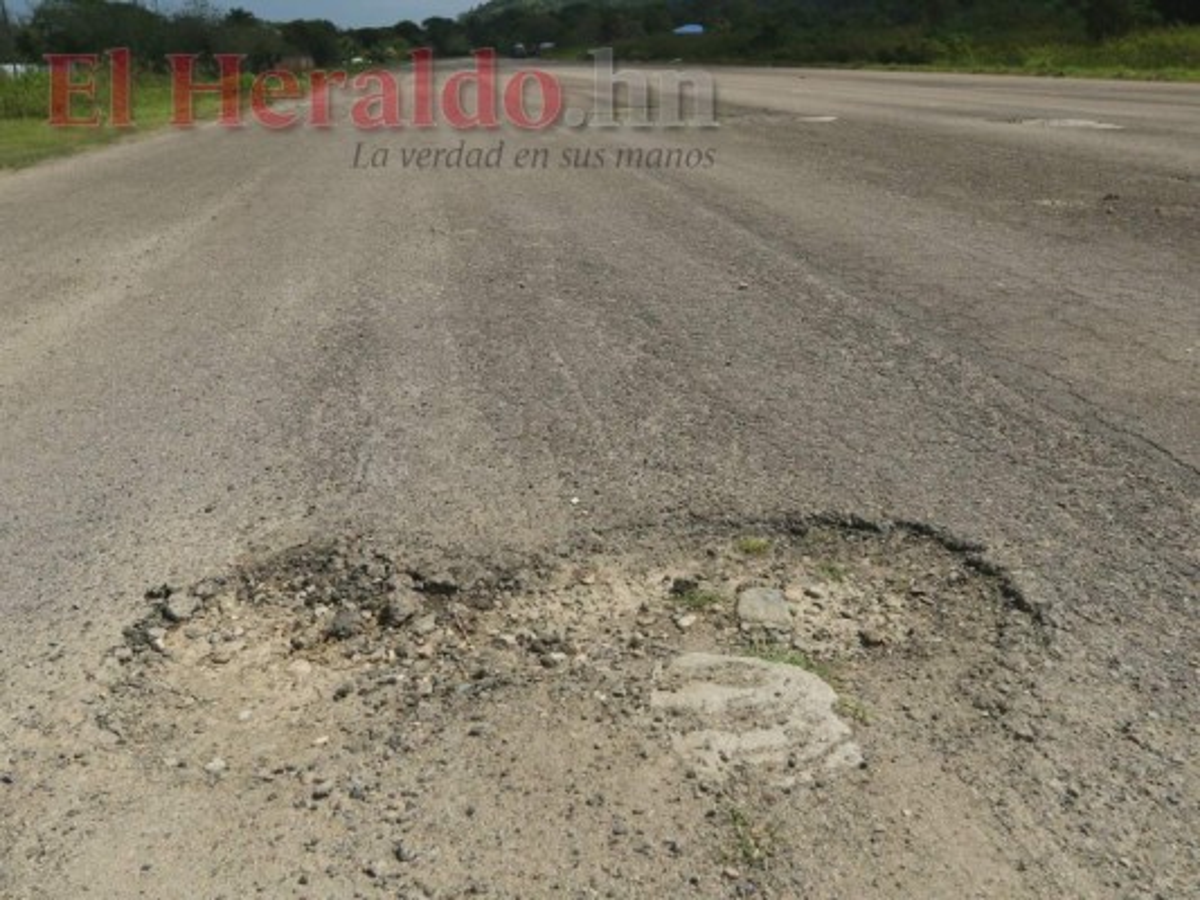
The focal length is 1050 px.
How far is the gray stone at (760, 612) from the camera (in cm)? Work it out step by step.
Endpoints: (735, 609), (790, 609)
Physical size ≈ 14.3 cm
Apparent size = 790 - 735 = 55 px
Depth = focal length · physical size / apparent size = 1050 · 14.3 / 55 = 273.0 cm
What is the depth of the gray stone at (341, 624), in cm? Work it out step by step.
Endpoints: (325, 627), (361, 626)
Physical size ≈ 9.5 cm
Apparent size = √((361 - 325)² + (627 - 626)²) = 36 px
Depth = focal length · physical size / apparent size = 1050 · 9.5 / 36 = 277.1 cm
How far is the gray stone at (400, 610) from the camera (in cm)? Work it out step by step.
Endpoints: (381, 607), (420, 607)
Physical size ≈ 10.5 cm
Apparent size = 420 - 381 = 39 px
Depth = focal length · physical size / apparent size = 1050 · 10.5 / 39 = 282.7 cm
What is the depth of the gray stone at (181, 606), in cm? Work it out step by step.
Endpoints: (162, 605), (200, 604)
Physical size ≈ 10.3 cm
Apparent size = √((200 - 162)² + (605 - 604)²) = 38 px
Depth = focal length · physical size / apparent size = 1050 · 10.3 / 38 = 284.6 cm
